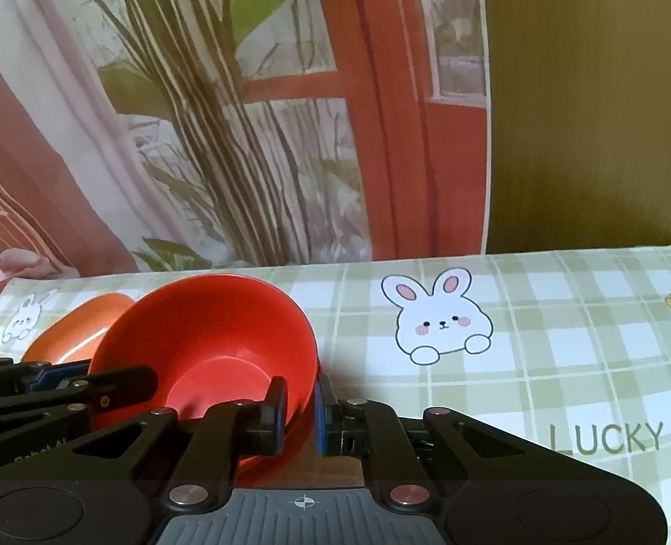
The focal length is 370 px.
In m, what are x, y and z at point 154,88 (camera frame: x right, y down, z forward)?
(-0.139, -0.149, 0.249)

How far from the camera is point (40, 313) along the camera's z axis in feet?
1.137

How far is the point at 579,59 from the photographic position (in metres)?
0.221

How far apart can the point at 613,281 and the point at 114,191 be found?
0.475 metres

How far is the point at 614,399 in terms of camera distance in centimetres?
18.8

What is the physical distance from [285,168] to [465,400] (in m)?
0.224

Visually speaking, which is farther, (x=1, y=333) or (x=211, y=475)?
(x=1, y=333)

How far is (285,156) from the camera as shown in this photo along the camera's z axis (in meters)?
0.296

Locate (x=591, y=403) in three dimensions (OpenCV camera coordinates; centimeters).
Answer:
(16.7, 8.0, 19.2)

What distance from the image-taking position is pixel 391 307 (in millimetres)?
283

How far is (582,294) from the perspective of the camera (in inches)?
10.16

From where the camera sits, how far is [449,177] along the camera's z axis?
11.43 inches

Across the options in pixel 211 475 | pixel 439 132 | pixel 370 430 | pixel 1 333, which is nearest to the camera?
pixel 211 475

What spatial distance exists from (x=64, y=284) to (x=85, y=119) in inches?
9.23

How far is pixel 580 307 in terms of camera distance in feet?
0.816

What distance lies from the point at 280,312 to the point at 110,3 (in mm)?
259

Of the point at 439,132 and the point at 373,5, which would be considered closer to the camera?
the point at 373,5
